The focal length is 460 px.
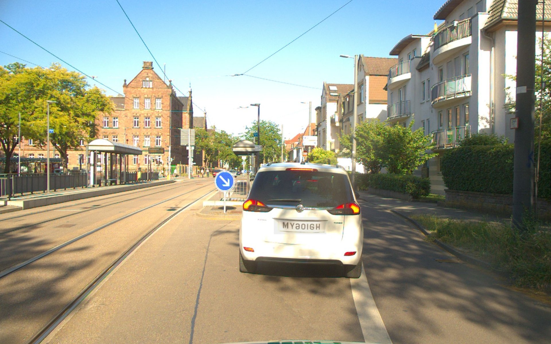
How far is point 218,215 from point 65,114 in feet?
143

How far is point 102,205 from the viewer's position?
64.8ft

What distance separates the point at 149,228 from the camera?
1235cm

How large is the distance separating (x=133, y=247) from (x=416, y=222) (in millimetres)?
8826

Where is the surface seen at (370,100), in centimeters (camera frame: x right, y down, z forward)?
(968, -704, 4984)

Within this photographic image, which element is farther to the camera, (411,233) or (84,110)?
(84,110)

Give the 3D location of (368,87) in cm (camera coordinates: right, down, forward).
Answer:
(954, -845, 4984)

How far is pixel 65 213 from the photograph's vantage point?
1594 centimetres

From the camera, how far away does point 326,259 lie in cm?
611

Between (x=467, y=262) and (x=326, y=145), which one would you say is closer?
(x=467, y=262)

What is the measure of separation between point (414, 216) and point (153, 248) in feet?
31.2

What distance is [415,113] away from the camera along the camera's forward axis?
34.6 meters

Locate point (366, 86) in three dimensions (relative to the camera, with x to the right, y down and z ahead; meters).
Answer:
(9.34, -8.45, 49.79)

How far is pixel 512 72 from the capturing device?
23729 millimetres

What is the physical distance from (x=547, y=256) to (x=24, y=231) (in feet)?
37.2

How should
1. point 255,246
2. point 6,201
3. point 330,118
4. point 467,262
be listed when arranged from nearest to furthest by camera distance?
point 255,246, point 467,262, point 6,201, point 330,118

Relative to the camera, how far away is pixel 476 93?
25.2m

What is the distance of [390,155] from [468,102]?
5.25m

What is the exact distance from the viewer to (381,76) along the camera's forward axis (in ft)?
164

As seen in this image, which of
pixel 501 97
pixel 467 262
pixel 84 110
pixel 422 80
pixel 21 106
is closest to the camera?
pixel 467 262

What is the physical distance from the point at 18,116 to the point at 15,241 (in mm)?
48790

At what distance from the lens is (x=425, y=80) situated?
33.8 meters

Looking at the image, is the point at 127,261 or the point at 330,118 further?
the point at 330,118
